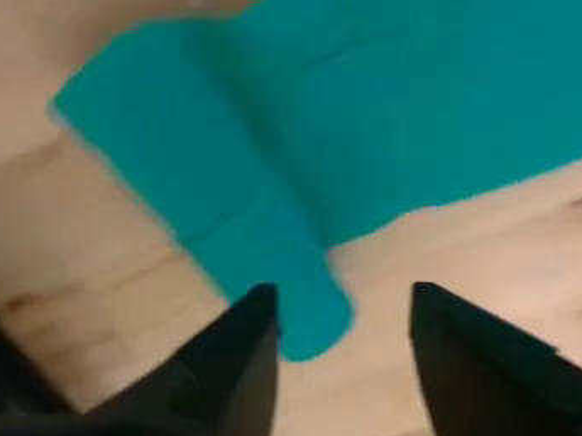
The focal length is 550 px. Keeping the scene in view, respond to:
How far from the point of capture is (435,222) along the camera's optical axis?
19.0 centimetres

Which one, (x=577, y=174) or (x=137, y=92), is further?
(x=577, y=174)

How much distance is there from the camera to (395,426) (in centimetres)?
24.3

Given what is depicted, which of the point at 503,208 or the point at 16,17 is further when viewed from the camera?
the point at 503,208

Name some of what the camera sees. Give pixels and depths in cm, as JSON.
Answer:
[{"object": "long teal-green fabric bandage", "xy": [444, 71], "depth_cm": 16.2}]

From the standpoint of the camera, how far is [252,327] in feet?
0.270

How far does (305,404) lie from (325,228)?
0.087m

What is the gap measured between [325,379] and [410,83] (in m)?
0.124

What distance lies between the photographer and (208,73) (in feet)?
0.504

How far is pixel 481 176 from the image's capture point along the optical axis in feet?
0.596

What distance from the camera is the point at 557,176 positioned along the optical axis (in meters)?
0.184

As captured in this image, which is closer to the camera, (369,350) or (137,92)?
(137,92)

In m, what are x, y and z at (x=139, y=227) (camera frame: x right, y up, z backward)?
(-0.050, -0.003, -0.180)

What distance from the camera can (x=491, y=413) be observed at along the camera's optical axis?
0.229 feet

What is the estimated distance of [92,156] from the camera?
166mm

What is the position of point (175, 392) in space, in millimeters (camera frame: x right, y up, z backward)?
(-13, -20, -62)

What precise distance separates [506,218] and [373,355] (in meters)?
0.075
